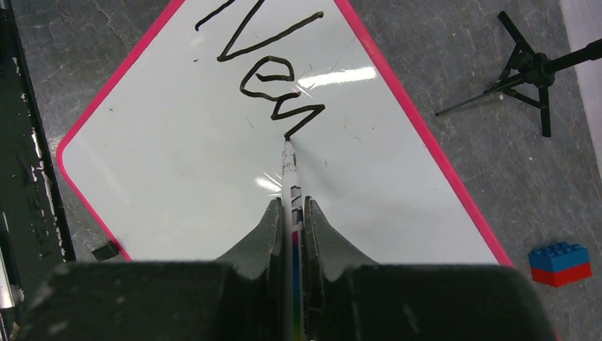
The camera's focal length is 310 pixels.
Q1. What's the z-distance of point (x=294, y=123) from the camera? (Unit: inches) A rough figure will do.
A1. It's 7 inches away.

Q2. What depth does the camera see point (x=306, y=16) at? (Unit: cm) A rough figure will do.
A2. 16 centimetres.

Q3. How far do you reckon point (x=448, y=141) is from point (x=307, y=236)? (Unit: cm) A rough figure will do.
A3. Just about 37 centimetres.

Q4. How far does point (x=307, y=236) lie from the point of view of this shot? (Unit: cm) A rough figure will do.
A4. It's 10 centimetres away.

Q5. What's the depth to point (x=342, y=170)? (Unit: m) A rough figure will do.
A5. 0.19 metres or so.

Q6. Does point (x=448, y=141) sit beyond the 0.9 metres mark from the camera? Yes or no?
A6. no

